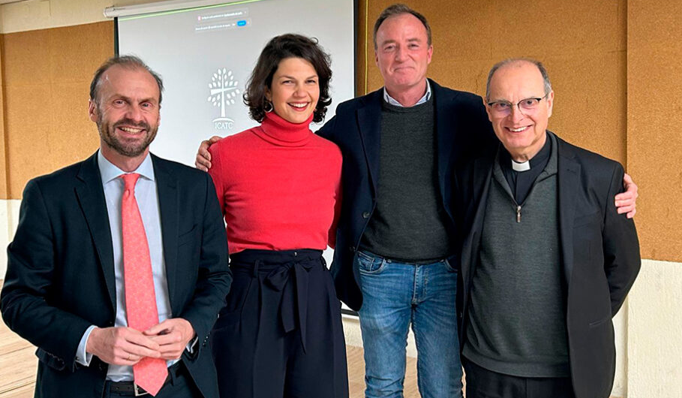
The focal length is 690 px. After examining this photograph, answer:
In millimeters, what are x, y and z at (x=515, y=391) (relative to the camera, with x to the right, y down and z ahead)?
(523, 578, 2067)

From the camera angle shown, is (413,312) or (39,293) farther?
(413,312)

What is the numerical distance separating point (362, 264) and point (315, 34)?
2.77 m

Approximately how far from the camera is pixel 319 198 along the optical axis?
2.29 m

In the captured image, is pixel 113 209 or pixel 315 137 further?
pixel 315 137

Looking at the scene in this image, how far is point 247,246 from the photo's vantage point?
2197mm

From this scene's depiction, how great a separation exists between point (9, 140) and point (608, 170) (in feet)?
21.5

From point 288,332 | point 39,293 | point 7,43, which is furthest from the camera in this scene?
point 7,43

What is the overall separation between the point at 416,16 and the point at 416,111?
0.33 metres

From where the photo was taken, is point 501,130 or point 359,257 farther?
point 359,257

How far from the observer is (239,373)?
2.13 meters

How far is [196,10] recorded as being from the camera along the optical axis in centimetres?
549

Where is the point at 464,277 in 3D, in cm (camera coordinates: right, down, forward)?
(38, 24, 213)

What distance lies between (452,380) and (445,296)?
0.32 meters

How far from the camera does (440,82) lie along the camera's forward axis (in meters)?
4.43

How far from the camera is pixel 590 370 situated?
6.68 feet

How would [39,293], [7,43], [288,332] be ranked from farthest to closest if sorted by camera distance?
[7,43] > [288,332] > [39,293]

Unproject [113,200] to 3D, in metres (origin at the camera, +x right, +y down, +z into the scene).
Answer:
(-0.62, 0.01, 1.87)

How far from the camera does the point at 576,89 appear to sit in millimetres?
3959

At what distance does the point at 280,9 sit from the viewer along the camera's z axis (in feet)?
16.4

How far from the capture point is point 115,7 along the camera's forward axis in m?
5.96

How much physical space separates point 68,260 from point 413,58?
131cm

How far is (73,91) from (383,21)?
4.84 meters
